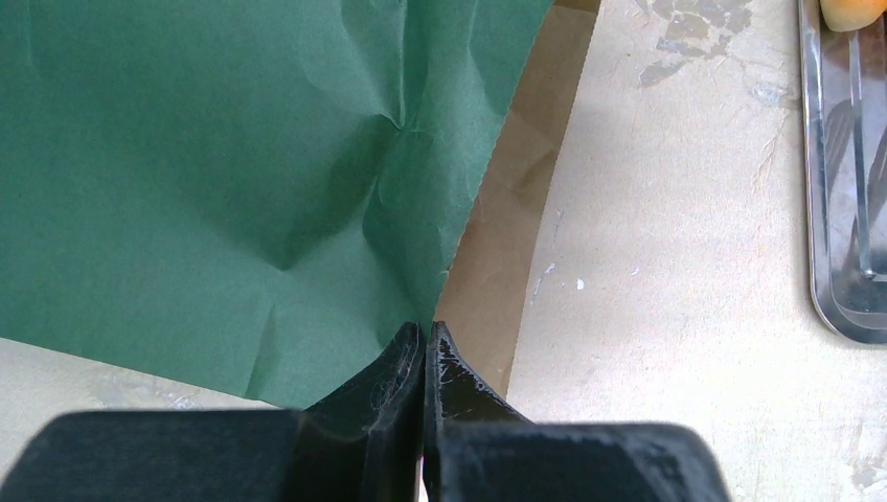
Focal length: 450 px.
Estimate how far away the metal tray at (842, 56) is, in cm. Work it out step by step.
Physical size ≈ 20.1 cm
Edges: (843, 33), (843, 334)
Apparent size = 334 − 33 = 301 px
Depth = focal length × physical size ÷ apparent size = 450 × 20.1 ÷ 301 = 30.0 cm
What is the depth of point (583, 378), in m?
0.29
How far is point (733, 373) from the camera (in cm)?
28.7
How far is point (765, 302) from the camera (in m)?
0.29
